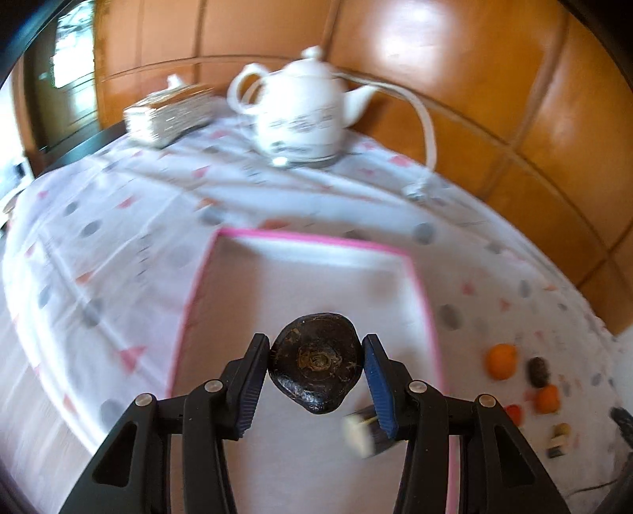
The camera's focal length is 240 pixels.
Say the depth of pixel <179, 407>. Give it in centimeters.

Estimated at 6.3 cm.

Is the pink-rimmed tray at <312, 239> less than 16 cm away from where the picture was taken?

No.

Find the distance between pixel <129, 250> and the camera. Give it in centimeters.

Roughly 20.6 cm.

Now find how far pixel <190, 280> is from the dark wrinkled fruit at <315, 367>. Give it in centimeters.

Close to 15.6 cm.

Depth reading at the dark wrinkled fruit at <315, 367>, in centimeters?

That's 10.2 cm.

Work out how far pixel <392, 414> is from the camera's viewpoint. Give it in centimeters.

About 6.3 cm from the camera.

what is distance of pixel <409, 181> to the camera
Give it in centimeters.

The depth is 38.8 cm.

